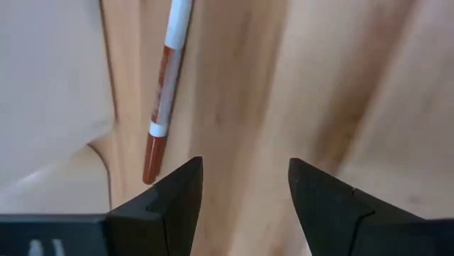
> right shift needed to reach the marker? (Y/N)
N
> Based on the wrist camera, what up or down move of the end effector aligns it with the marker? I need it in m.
up by 0.064 m
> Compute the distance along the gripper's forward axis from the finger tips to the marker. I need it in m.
0.039 m
